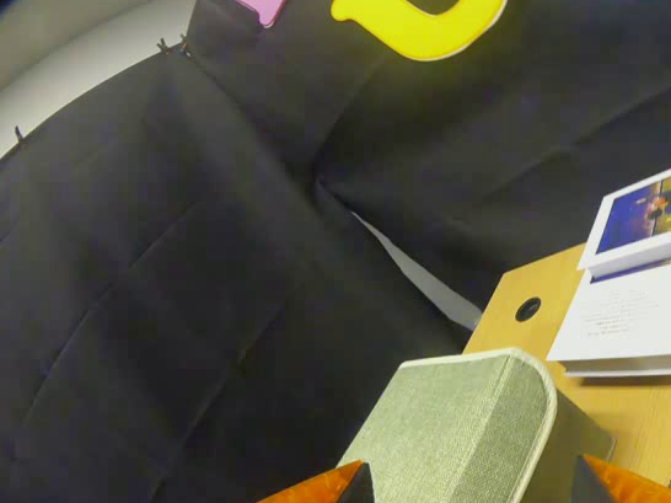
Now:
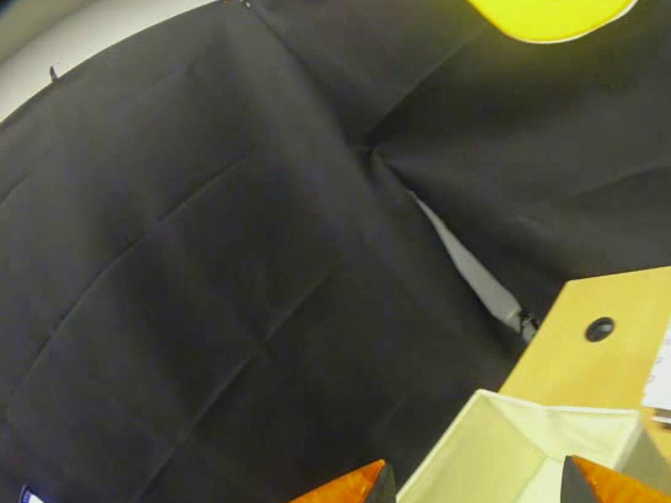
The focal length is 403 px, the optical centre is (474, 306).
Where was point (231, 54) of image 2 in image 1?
[177, 103]
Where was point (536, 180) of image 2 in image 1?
[455, 185]
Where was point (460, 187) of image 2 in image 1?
[393, 202]
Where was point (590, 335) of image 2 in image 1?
[520, 315]
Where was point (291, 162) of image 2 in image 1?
[242, 199]
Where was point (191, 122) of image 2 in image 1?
[149, 171]
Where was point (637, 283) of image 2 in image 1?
[558, 263]
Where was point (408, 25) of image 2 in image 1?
[323, 62]
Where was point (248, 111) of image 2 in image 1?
[199, 156]
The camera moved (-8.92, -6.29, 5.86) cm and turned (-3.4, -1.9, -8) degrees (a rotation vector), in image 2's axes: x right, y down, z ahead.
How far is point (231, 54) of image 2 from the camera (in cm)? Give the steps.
Same point in image 1: (177, 103)
Lens distortion: too large to triangulate
Depth by eye ≈ 73.6 cm
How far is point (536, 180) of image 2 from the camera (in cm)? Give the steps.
Same point in image 1: (455, 185)
Lens distortion: too large to triangulate
Depth by eye ≈ 74.2 cm
